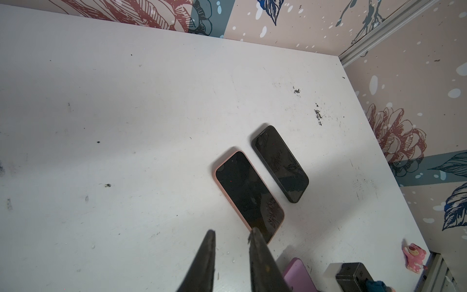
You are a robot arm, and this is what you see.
How far in front of the end effector tip, along its axis, is the dark phone seen at (280, 164)?
(a) 223 millimeters (b) 910 millimeters (c) 451 millimeters (d) 1838 millimeters
-> (a)
Advance the TCP 80 millimeters along its approach direction: would it remain short of the salmon-cased phone seen at (248, 197)?
(a) Yes (b) No
-> (a)
Which way must you shift to be aligned with the dark phone seen at (280, 164): left or right?
(a) right (b) left
-> (a)
